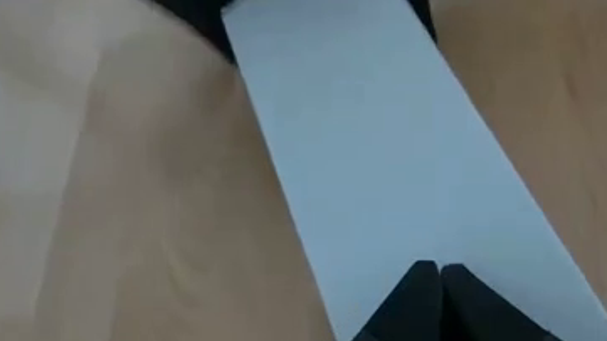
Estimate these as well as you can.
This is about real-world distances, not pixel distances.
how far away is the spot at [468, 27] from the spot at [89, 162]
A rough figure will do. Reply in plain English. Straight line: 179 mm.
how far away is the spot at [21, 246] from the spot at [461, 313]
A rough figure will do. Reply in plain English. Straight line: 238 mm.
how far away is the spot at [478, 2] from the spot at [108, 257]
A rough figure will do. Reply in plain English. Straight line: 180 mm.
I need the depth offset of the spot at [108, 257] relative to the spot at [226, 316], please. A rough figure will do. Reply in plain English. Something like 39 mm.
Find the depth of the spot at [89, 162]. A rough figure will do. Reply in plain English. Approximately 267 mm.
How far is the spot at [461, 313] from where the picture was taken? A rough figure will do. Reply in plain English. I'd say 78 mm.
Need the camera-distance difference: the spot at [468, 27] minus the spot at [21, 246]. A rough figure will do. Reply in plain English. Close to -63 mm.
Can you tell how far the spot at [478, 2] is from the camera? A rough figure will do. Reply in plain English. About 204 mm from the camera.
